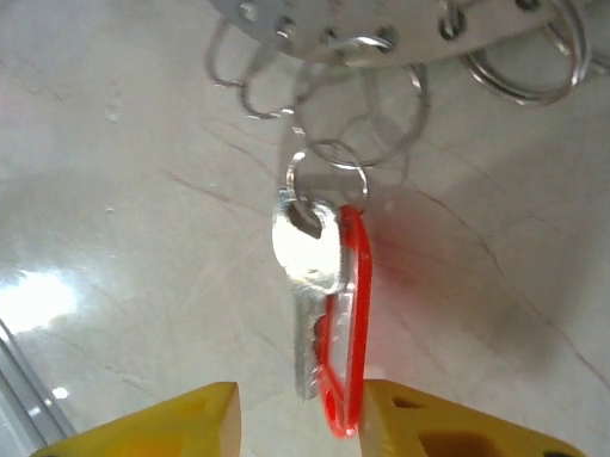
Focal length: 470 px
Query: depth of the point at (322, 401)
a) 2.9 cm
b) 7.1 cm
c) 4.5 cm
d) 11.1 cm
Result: d
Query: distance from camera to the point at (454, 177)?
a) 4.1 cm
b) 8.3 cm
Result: b
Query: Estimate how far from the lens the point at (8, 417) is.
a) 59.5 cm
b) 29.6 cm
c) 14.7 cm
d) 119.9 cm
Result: b
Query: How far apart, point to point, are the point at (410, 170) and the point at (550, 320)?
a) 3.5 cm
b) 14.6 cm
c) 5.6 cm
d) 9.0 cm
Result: a
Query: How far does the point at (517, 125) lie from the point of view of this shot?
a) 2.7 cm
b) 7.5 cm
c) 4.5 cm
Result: b
